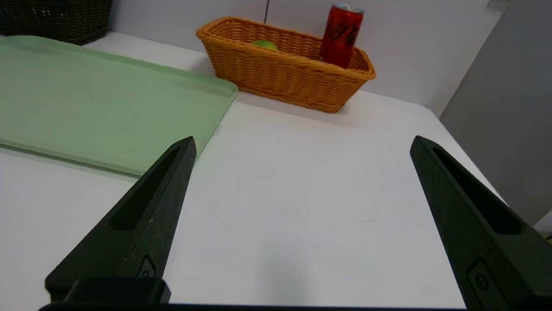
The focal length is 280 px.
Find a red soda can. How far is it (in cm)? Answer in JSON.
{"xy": [341, 35], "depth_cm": 45.7}
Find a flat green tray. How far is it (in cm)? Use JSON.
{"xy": [86, 108], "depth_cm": 35.0}
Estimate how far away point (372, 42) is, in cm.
56.7
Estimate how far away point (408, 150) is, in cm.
43.8
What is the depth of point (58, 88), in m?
0.37
